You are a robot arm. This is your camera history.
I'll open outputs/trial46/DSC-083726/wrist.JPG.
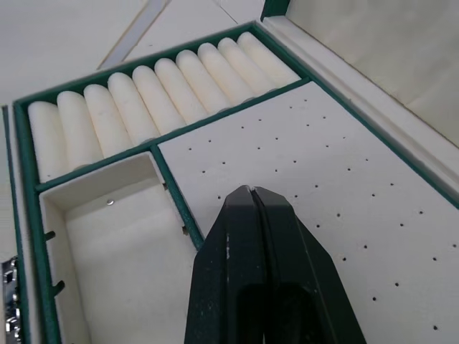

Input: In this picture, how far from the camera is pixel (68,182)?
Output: Roughly 12 centimeters from the viewpoint.
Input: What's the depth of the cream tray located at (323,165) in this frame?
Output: Roughly 12 centimeters.
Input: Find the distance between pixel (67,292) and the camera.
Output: Somewhere near 10 centimeters.
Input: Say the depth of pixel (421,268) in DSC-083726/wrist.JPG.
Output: Its depth is about 9 centimeters.
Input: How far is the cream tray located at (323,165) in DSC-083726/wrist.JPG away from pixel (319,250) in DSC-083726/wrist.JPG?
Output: 6 centimeters
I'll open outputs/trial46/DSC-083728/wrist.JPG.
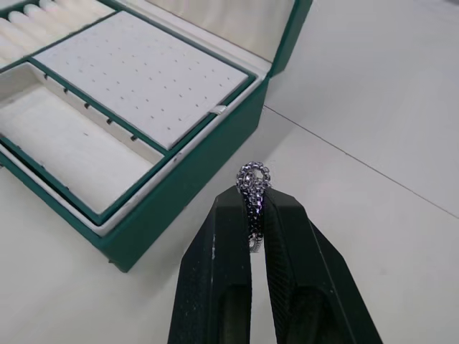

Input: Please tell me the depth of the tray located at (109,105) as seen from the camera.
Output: That's 18 centimeters.
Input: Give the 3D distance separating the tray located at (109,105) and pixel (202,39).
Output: Somewhere around 10 centimeters.
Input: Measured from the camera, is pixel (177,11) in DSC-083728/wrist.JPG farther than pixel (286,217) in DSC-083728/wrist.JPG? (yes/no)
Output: yes
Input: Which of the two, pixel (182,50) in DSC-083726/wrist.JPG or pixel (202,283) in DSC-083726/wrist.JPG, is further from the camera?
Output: That's pixel (182,50) in DSC-083726/wrist.JPG.
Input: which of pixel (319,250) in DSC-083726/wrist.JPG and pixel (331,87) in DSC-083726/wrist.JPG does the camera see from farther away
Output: That's pixel (331,87) in DSC-083726/wrist.JPG.
